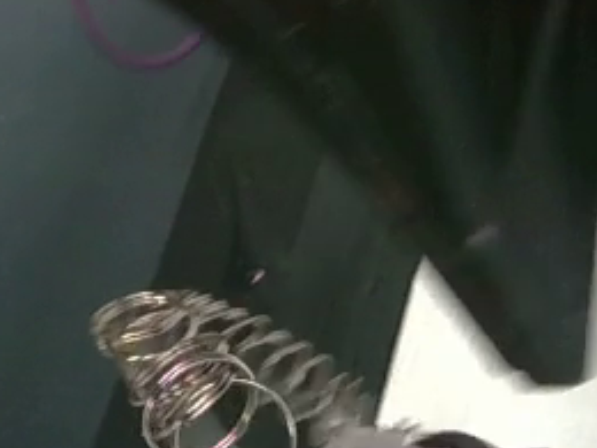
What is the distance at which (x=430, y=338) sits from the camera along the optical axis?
408 mm

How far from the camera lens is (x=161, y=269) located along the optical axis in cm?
46.4

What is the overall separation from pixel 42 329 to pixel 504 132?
1.287 ft

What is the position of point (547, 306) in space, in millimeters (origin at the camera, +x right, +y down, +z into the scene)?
(36, 12, 135)

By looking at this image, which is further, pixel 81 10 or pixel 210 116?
pixel 81 10

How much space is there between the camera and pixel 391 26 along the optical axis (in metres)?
0.110

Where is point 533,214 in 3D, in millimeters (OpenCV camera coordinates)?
(33, -1, 128)

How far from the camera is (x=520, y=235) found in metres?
0.128

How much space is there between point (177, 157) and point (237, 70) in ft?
0.192

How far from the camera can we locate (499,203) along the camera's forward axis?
12.4cm

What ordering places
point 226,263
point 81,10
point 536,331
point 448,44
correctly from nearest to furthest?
point 448,44, point 536,331, point 226,263, point 81,10

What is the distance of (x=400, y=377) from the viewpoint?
405mm

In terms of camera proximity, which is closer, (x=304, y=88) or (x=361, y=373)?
(x=304, y=88)

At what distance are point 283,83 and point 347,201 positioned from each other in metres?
0.319

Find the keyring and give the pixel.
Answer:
(203, 368)

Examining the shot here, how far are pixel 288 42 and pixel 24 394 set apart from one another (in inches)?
15.22

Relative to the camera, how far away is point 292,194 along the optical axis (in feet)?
1.493

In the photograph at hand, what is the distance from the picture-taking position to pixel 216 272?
1.486ft
